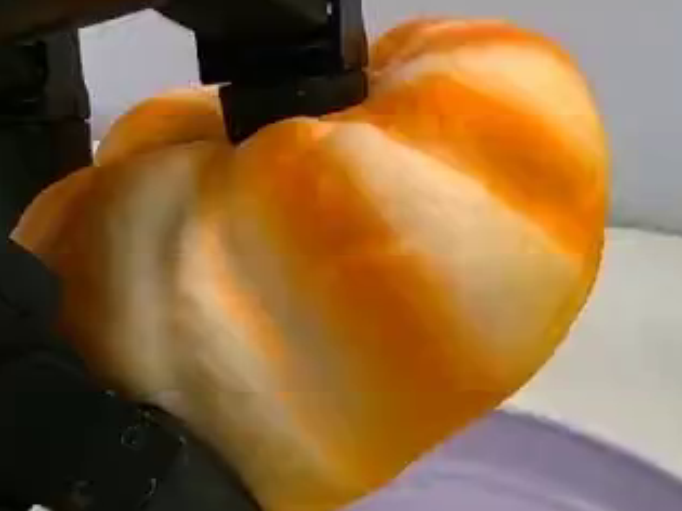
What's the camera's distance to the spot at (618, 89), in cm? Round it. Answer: around 47 cm
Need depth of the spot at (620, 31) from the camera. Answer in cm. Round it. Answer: around 45 cm
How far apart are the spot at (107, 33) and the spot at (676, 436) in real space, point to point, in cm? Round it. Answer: around 34 cm
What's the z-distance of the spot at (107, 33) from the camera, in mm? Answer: around 466 mm
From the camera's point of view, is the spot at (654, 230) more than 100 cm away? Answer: no
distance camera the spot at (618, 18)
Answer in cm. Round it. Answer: around 44 cm
